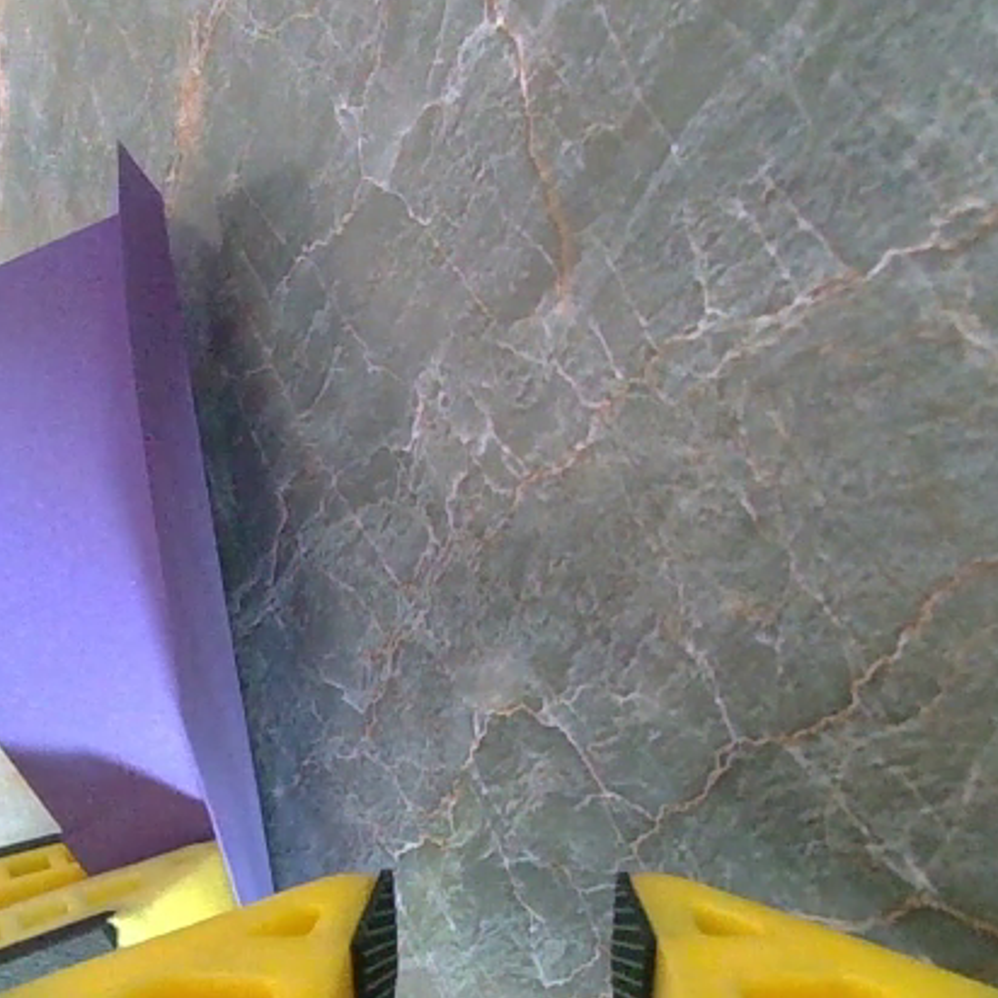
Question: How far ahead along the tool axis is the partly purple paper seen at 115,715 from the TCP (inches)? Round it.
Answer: 3

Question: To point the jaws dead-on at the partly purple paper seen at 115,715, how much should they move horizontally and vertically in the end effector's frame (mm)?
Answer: 72 to the left, then 29 down

